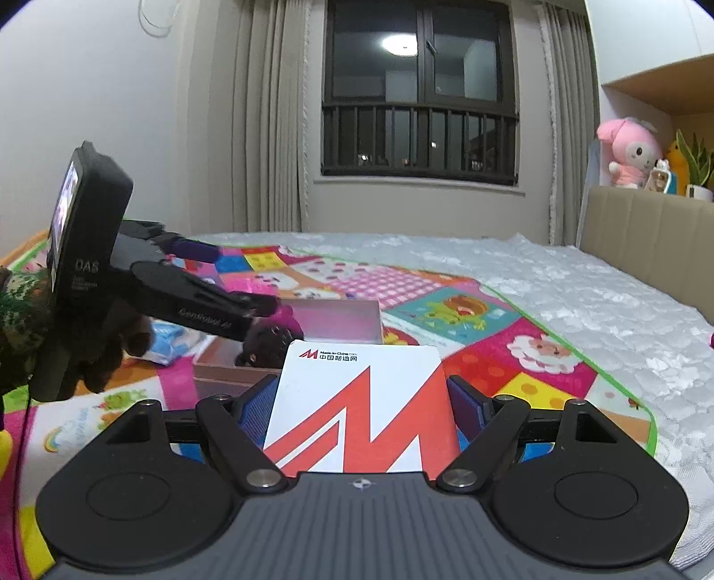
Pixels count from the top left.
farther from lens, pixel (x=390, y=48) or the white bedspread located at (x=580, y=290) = pixel (x=390, y=48)
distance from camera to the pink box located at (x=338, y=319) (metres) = 0.5
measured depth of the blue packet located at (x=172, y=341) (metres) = 0.4
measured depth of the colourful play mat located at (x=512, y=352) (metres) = 0.5
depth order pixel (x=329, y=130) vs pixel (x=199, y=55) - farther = pixel (x=329, y=130)
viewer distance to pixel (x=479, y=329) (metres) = 0.5
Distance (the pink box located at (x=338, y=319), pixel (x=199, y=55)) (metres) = 1.8
